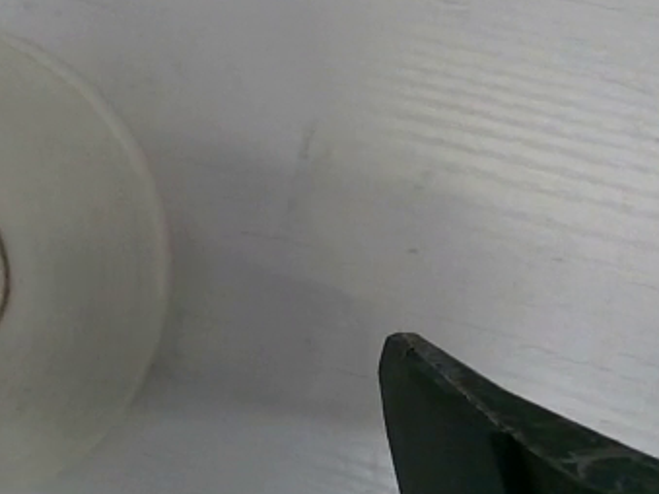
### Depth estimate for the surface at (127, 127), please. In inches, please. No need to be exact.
Approximately 6 in.

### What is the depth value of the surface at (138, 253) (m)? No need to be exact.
Depth: 0.16 m.

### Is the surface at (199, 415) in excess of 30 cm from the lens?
no

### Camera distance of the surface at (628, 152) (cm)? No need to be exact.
It's roughly 17 cm from the lens.

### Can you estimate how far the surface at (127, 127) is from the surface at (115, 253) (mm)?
About 28 mm apart.

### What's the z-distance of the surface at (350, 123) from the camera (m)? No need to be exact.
Depth: 0.17 m.

